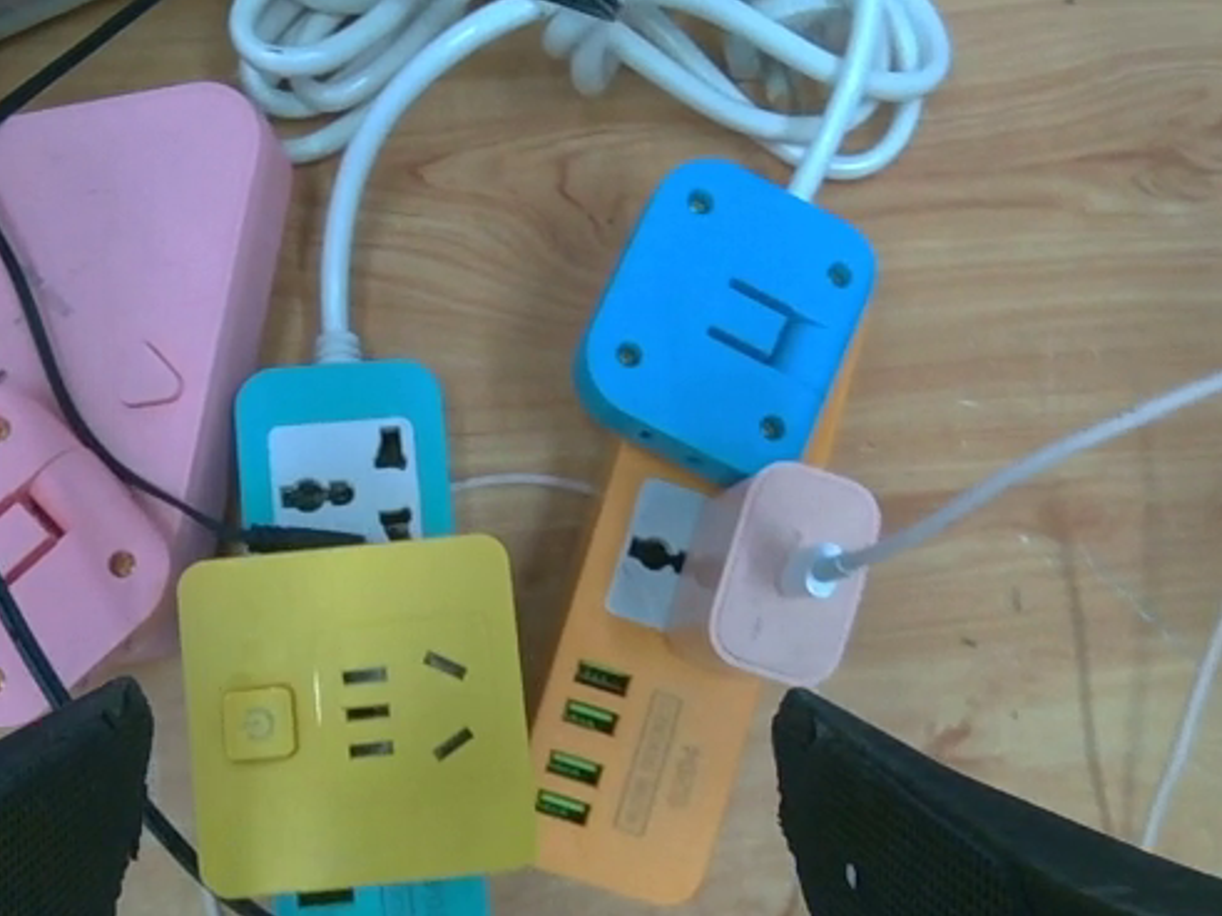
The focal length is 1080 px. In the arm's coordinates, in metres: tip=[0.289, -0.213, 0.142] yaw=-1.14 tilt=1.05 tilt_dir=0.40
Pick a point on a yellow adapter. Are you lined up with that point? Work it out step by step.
Yellow adapter: pixel (364, 777)
Where the gripper would land, going straight down: (441, 723)
Error right in the picture ≈ -0.012 m
Error up in the picture ≈ -0.010 m
Picture right, in the arm's axes = (cos(yaw), sin(yaw)) = (cos(-1.14), sin(-1.14)) = (0.418, -0.909)
Picture up, in the arm's axes = (-sin(yaw), cos(yaw)) = (0.909, 0.418)
Move = error right · picture right + error up · picture up = -0.012 · (0.418, -0.909) + (-0.010) · (0.909, 0.418) = (-0.014, 0.007) m
New position = tip + move = (0.289, -0.213) + (-0.014, 0.007) = (0.275, -0.206) m
Length of the move = √((-0.014)² + 0.007²) = 0.016 m
Lined up (within 0.02 m)? 0.016 < 0.02, so yes
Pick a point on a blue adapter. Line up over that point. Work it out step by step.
Blue adapter: pixel (722, 332)
Where the gripper would land, going straight down: (441, 723)
Error right in the picture ≈ 0.063 m
Error up in the picture ≈ 0.089 m
Picture right, in the arm's axes = (cos(yaw), sin(yaw)) = (cos(-1.14), sin(-1.14)) = (0.418, -0.909)
Picture up, in the arm's axes = (-sin(yaw), cos(yaw)) = (0.909, 0.418)
Move = error right · picture right + error up · picture up = 0.063 · (0.418, -0.909) + 0.089 · (0.909, 0.418) = (0.107, -0.020) m
New position = tip + move = (0.289, -0.213) + (0.107, -0.020) = (0.396, -0.233) m
Length of the move = √(0.107² + (-0.020)²) = 0.109 m
Lined up before the move (within 0.02 m)? 0.109 ≥ 0.02, so no
